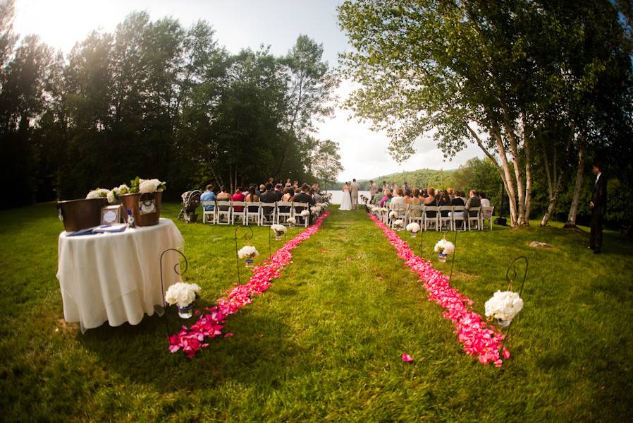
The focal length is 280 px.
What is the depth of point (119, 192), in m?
3.625
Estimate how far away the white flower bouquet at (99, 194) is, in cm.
374.8
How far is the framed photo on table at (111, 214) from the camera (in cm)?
358.6
